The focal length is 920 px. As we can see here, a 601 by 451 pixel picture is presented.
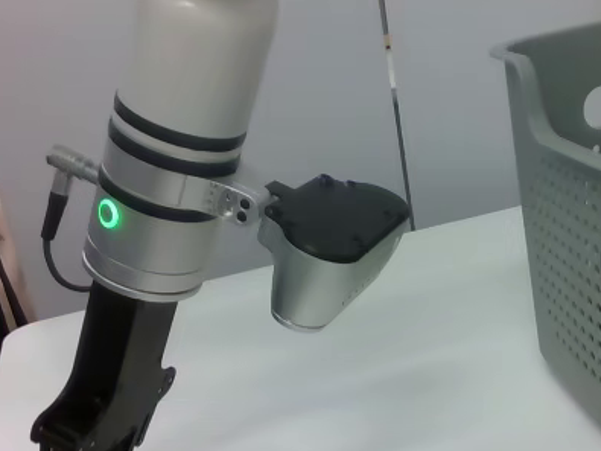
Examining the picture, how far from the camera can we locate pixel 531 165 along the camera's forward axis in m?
0.497

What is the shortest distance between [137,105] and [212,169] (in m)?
0.040

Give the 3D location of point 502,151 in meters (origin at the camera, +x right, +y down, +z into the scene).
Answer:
(0.210, -0.077, 0.954)

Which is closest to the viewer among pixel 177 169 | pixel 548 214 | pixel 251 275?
pixel 177 169

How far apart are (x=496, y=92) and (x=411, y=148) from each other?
4.04 inches

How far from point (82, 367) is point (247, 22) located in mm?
182

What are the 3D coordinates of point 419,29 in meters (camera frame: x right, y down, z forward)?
(0.117, -0.191, 0.913)

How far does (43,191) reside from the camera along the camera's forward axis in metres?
0.940

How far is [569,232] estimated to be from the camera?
1.531 feet

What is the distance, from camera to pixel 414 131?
945 mm

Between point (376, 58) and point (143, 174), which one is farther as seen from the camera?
point (376, 58)

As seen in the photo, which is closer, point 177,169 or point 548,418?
point 177,169

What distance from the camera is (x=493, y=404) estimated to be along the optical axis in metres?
0.538

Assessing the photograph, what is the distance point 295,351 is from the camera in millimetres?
659

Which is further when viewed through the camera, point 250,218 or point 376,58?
point 376,58

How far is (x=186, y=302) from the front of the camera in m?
0.790

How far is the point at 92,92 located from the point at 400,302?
0.391 metres

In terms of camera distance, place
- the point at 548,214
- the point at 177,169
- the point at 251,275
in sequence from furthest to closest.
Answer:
the point at 251,275 > the point at 548,214 > the point at 177,169

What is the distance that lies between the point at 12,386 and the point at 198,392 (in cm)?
15.5

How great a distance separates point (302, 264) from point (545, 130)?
143 mm

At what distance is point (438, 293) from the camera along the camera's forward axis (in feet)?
2.331

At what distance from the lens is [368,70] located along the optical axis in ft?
3.030

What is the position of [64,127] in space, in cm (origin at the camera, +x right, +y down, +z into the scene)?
(-22.7, -9.4, 92.2)
